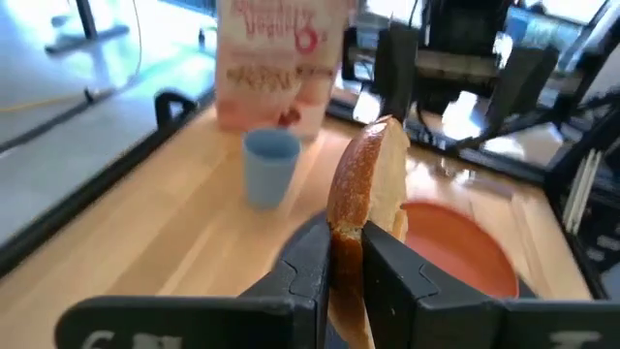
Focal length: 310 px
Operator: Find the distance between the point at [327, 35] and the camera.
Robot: ~50.1 cm
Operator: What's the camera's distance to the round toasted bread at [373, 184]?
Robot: ~10.7 cm
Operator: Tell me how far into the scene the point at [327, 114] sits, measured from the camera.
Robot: ~68.8 cm
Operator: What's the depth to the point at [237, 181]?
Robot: ~49.2 cm
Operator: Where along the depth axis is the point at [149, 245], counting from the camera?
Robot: ~38.1 cm
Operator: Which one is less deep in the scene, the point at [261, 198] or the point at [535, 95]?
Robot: the point at [535, 95]
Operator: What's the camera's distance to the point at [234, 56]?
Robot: ~50.2 cm
